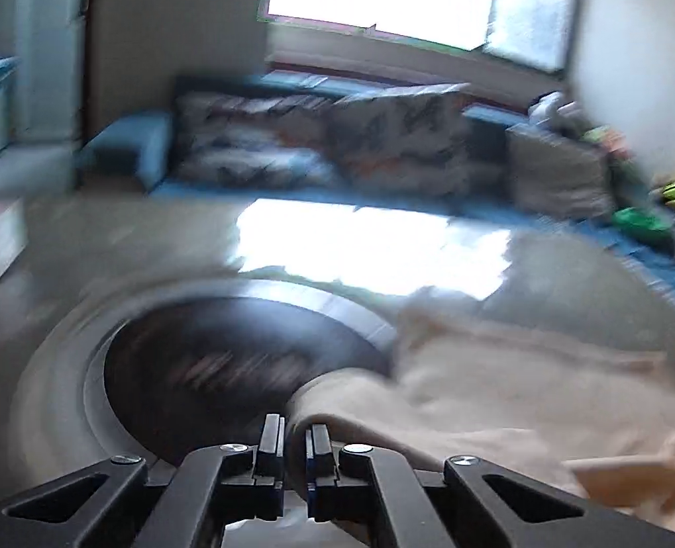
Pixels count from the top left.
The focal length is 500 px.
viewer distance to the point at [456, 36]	111.1 in
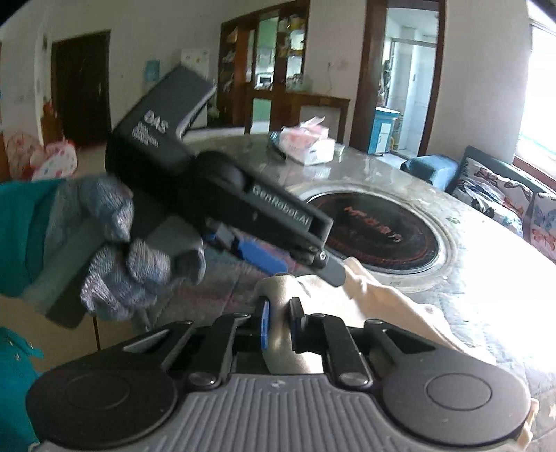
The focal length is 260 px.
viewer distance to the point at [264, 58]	142.7 in
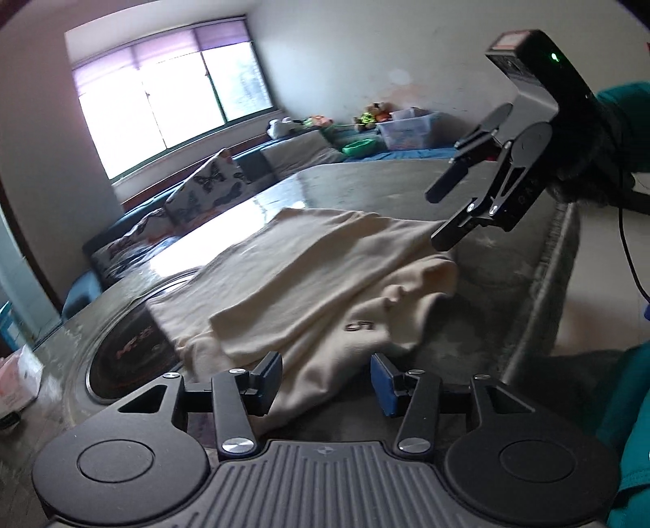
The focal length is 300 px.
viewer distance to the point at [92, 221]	63.0 in
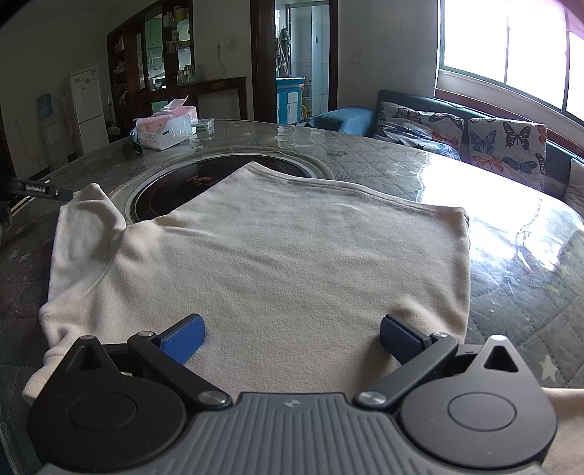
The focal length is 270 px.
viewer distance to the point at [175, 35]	90.3 in
